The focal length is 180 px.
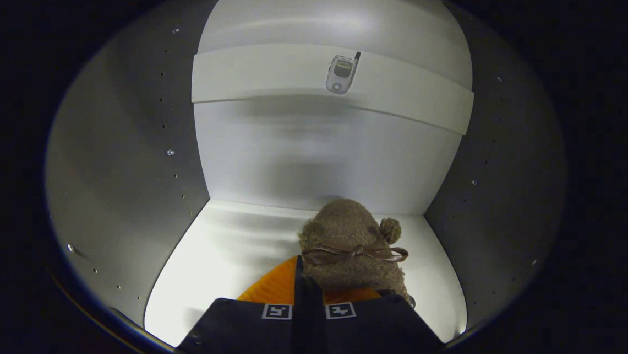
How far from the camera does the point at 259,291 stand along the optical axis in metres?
0.08

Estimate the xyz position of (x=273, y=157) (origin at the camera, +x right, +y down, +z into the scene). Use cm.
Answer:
(-4.5, -2.4, 19.7)

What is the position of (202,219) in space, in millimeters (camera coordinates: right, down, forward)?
(-145, 62, 198)

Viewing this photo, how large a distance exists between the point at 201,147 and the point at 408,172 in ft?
0.85

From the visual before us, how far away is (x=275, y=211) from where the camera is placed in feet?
0.76

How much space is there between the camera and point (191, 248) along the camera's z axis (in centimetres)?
15.1

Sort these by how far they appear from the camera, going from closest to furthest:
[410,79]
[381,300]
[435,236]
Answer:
[381,300]
[410,79]
[435,236]

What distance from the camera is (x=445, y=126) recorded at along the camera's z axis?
0.17m

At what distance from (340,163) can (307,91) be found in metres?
0.10

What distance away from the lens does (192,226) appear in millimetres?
183

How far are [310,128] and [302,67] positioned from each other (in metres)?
0.07

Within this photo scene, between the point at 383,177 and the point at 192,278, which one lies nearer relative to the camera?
the point at 192,278

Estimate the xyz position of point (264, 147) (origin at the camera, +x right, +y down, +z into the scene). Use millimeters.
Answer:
(-54, -38, 189)

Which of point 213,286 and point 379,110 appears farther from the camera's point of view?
point 379,110

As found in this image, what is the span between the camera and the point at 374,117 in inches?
6.62

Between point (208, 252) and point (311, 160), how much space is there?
16.4cm

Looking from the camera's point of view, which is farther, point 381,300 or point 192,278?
point 192,278

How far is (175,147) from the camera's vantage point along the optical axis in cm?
14.9

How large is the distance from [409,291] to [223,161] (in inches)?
10.64

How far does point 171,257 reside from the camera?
0.13 meters

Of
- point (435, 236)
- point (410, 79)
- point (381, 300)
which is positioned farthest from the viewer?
point (435, 236)

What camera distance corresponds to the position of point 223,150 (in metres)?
0.19

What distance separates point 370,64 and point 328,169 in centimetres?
14.0
